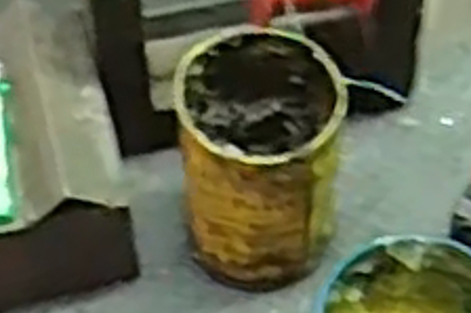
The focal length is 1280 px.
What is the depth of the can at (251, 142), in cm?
61.1
